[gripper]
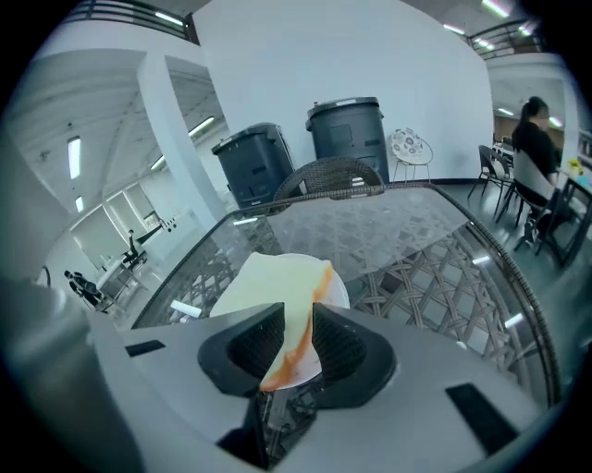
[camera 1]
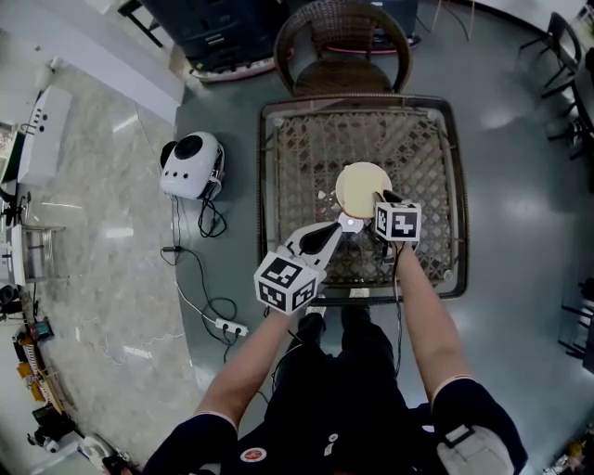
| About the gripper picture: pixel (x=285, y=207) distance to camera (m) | 0.38 |
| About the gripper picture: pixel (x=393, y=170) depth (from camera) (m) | 1.40 |
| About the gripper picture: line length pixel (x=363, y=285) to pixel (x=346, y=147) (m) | 1.04 |
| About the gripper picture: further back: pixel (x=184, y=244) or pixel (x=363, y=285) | pixel (x=184, y=244) |
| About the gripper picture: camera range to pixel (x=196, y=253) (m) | 0.31 |
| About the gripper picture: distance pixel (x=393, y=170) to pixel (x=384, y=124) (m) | 0.56 |
